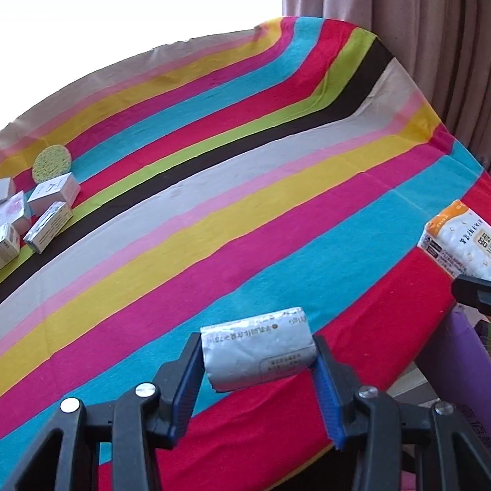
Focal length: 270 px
Operator: Would 'it's to the left of the round green sponge at pixel (53, 163)' be a correct hint for locating the small silvery-grey tissue roll at pixel (258, 349) in this photo?
A. no B. yes
Robot: A
Operator: Would the round green sponge at pixel (53, 163) need a longer hook than the small silvery-grey tissue roll at pixel (258, 349) to pull it in to the camera?
A. no B. yes
Robot: B
Operator: Taking image rows numbered from the top, is the row of the round green sponge at pixel (53, 163) minus the row of the small silvery-grey tissue roll at pixel (258, 349) negative or positive?
A. positive B. negative
Robot: B
Operator: If you numbered the small silvery-grey tissue roll at pixel (258, 349) and the round green sponge at pixel (53, 163) from right to left, which would get number 1: the small silvery-grey tissue roll at pixel (258, 349) or the round green sponge at pixel (53, 163)?
A. the small silvery-grey tissue roll B. the round green sponge
Robot: A
Operator: Scanning the photo from top to bottom, do you reach the small silvery-grey tissue roll at pixel (258, 349) before the round green sponge at pixel (53, 163)?
A. yes B. no
Robot: B
